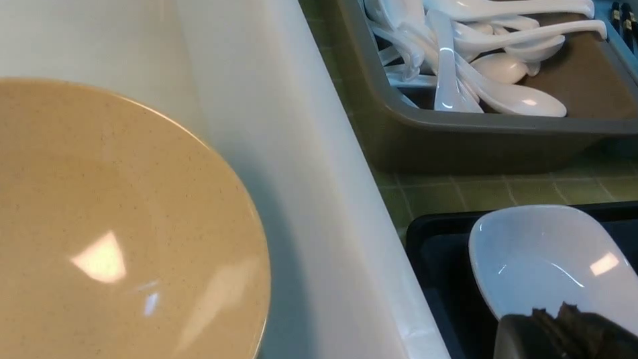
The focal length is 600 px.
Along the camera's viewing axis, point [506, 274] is 0.43 m out.
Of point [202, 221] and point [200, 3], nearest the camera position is point [202, 221].
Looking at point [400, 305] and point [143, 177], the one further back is point [143, 177].
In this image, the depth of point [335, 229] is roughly 0.27 m.
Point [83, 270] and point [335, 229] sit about 0.15 m from each other.
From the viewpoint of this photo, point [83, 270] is 0.33 m away.
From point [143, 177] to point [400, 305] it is 0.16 m.
